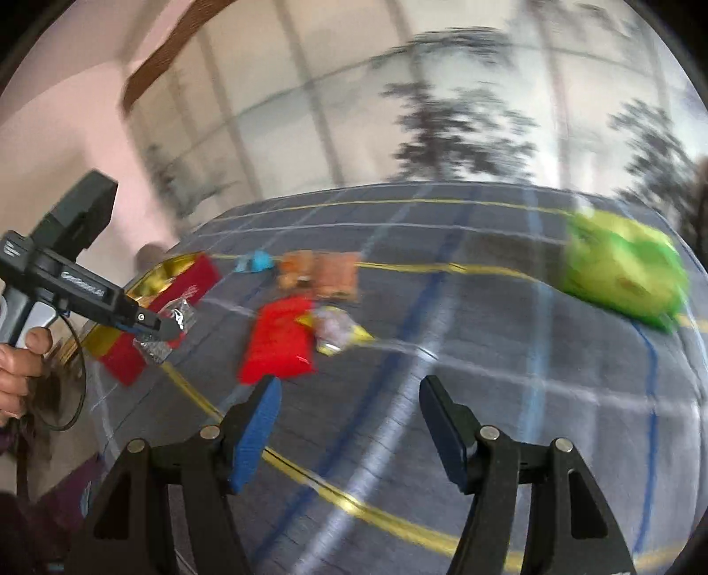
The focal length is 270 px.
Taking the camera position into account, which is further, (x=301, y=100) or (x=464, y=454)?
(x=301, y=100)

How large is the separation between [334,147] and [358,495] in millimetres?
1221

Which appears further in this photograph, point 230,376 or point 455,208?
point 455,208

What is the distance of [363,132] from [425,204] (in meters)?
0.738

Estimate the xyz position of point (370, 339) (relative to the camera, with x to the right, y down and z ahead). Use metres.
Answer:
(0.016, 0.025, 0.206)

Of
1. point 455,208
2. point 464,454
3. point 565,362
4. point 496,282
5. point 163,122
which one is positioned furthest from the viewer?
point 163,122

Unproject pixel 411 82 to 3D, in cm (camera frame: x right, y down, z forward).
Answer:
(21.8, -77.5, 68.7)

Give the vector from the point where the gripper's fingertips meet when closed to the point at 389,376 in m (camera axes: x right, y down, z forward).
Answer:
(0.026, 0.010, 0.046)

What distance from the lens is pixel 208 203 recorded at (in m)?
1.659

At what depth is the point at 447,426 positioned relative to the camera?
78mm

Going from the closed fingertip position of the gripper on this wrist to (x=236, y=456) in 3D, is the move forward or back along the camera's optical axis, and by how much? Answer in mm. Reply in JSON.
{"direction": "back", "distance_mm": 64}

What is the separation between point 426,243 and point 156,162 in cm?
225.6

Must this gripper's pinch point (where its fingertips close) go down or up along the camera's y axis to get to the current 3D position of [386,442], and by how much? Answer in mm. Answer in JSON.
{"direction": "down", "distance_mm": 41}

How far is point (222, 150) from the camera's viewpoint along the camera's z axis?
1268 mm

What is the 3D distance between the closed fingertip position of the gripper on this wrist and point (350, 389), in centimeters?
5.1

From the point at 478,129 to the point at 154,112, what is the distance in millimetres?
2076

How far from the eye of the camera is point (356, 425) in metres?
0.154

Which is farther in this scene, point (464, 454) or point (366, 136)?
point (366, 136)

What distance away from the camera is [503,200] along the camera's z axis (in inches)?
14.49

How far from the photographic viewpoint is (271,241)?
458mm

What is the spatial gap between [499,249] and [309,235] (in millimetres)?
291

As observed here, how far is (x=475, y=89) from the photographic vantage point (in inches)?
24.14

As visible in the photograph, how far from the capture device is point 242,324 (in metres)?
0.274

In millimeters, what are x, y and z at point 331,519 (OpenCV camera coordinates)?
(-9, 112, 109)

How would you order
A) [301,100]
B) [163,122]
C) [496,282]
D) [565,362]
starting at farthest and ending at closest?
1. [163,122]
2. [301,100]
3. [496,282]
4. [565,362]

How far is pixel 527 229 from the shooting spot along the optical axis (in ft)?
0.926

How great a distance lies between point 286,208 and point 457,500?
0.653 meters
